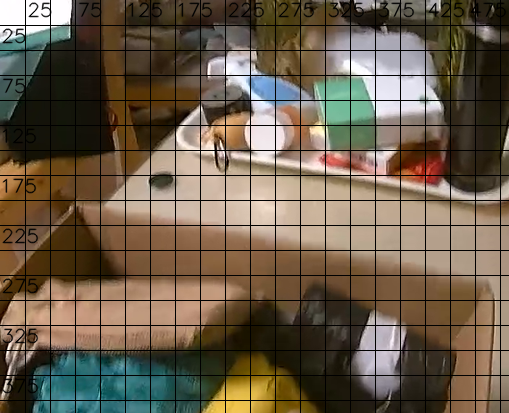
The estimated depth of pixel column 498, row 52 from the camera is 487 millimeters.
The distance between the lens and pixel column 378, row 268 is 278 millimeters.
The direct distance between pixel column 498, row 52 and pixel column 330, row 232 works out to 254 millimeters.
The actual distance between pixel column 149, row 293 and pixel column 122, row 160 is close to 763 millimeters.
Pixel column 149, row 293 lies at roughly 285 millimeters from the camera.
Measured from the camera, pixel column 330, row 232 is 560 millimeters away.
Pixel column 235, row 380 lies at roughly 254 millimeters from the camera.
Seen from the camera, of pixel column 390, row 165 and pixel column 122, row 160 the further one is pixel column 122, row 160.
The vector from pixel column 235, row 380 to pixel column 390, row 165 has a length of 414 millimeters.
